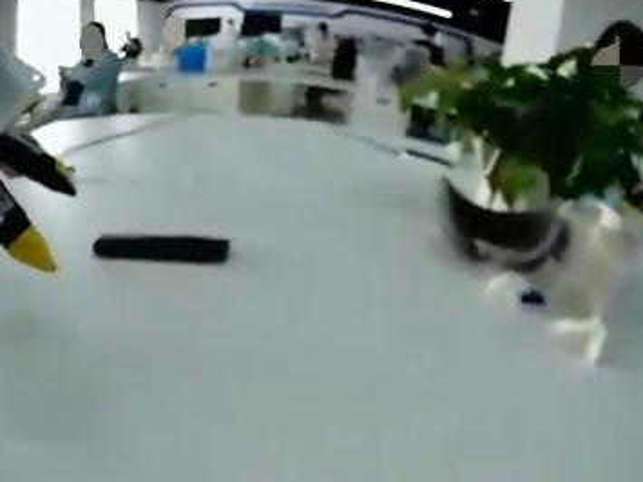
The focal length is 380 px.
The z-distance from the camera to the spot at pixel (274, 17) is 4.81 meters.
The estimated distance from the plant at pixel (535, 133) to the spot at pixel (499, 312) is 0.24 meters.
The camera is separated from the spot at pixel (422, 22) by 4.96 meters.
From the lens, the plant at pixel (535, 133) is about 0.42 meters away.
Measured from the camera, the spot at pixel (337, 180) is 0.64 meters away.
